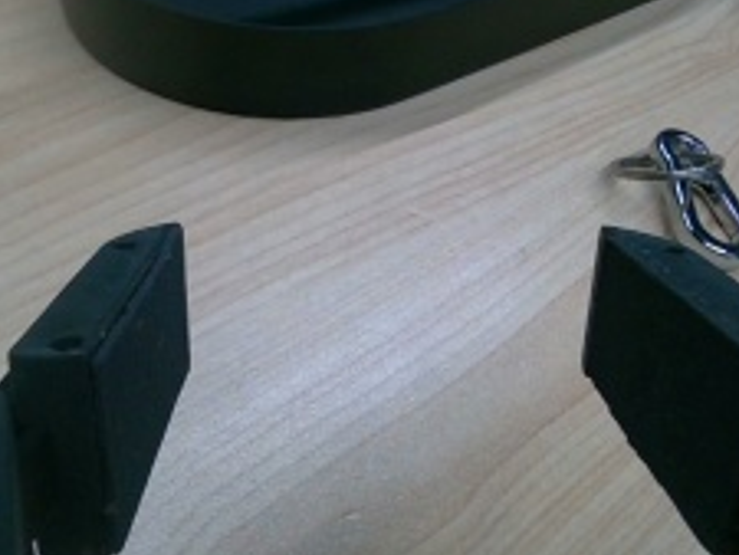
### what depth is pixel [569, 474] at
15.1 cm

### what depth is pixel [468, 64] at
23.3 cm

### what depth is pixel [293, 523] at
13.5 cm

